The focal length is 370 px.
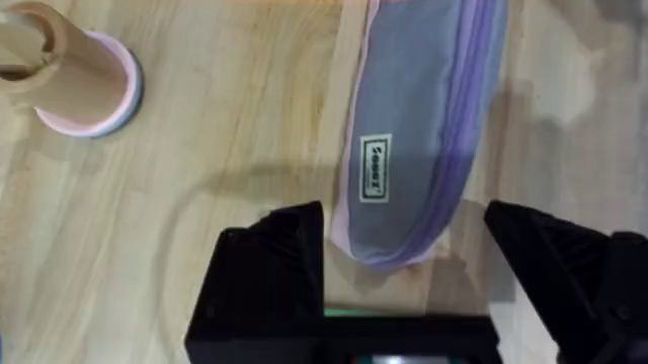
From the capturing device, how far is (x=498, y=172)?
0.270m

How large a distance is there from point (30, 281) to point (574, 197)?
401 millimetres

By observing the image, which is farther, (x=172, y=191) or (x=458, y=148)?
(x=172, y=191)

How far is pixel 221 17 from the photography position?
0.954 feet

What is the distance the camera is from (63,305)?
0.268 m

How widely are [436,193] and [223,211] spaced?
0.522ft

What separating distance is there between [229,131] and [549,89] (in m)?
0.243

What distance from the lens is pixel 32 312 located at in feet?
0.879

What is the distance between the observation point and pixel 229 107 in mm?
282

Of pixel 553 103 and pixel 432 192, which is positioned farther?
pixel 553 103

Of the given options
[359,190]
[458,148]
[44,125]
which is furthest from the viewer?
[44,125]

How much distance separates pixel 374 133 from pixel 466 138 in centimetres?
5.9

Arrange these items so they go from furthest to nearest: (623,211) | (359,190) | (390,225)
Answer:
(623,211) → (359,190) → (390,225)

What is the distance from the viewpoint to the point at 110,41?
272mm

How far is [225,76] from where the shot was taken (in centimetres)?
28.5

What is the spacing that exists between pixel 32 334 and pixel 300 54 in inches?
11.21

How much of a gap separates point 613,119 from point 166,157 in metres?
0.334

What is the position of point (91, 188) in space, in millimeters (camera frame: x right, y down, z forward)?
(-173, 2, 278)

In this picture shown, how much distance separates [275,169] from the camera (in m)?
0.275

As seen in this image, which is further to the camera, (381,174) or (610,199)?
(610,199)

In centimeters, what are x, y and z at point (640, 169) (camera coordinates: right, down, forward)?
(23.1, -1.2, 26.7)

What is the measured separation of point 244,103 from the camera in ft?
0.925

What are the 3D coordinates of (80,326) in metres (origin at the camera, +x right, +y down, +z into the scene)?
(-0.174, 0.101, 0.266)
